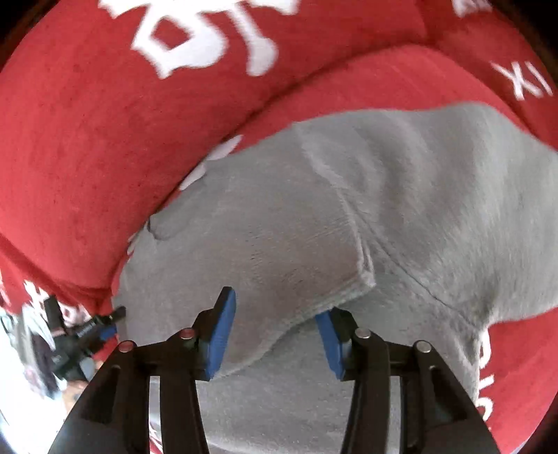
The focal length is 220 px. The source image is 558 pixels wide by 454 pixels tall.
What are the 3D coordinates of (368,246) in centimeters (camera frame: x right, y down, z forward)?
(6.0, 0.7, 12.7)

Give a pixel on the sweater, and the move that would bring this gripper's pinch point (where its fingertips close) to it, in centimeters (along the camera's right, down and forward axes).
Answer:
(349, 216), offset (5.1, -4.9, 1.1)

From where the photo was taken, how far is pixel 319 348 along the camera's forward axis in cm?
13.0

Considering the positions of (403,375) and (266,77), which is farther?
(266,77)

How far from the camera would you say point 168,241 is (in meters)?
0.25

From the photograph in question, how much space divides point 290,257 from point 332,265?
0.03 metres

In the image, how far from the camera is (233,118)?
0.21 m

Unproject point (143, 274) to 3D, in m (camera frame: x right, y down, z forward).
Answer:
(-0.191, 0.057, 0.271)

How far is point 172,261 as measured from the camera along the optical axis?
0.23 metres

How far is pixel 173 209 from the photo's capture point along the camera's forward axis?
0.855 ft

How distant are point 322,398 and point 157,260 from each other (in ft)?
0.82

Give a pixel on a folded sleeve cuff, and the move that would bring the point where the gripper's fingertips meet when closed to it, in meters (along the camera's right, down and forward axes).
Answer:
(314, 279), offset (0.026, -0.007, 0.012)

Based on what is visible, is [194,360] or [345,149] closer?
[194,360]

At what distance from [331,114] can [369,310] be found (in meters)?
0.16

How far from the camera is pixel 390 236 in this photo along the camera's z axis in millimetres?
121

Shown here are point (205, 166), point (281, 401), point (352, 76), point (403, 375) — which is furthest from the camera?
point (205, 166)

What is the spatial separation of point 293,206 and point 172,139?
0.471ft

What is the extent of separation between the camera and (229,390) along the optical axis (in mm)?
157

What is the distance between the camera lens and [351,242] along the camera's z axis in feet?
0.44
